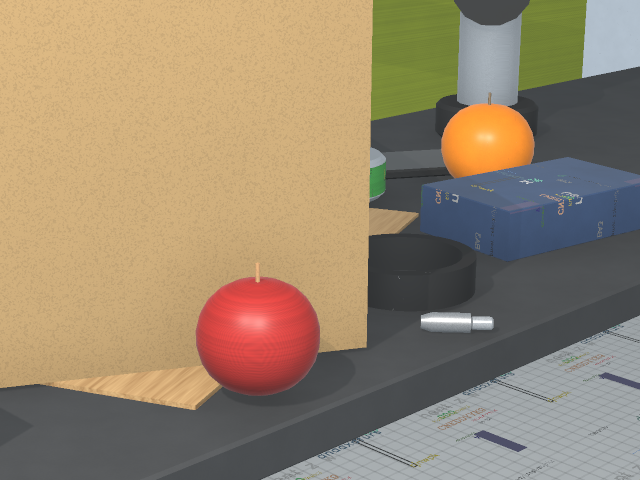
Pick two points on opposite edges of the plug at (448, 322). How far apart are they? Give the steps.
True size ≈ 4.5 cm
Opposite edges: (420, 321), (493, 324)
Apparent size = √((493 - 420)² + (324 - 321)²) = 73 px
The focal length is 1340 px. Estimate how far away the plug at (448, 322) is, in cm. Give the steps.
Depth = focal length · true size / apparent size = 1340 · 4.5 / 73 = 82.6 cm
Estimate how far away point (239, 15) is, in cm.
71.2
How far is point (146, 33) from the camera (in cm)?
70.0
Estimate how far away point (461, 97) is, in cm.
135.2
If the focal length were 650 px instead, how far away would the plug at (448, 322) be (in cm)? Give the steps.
Depth = focal length · true size / apparent size = 650 · 4.5 / 73 = 40.1 cm
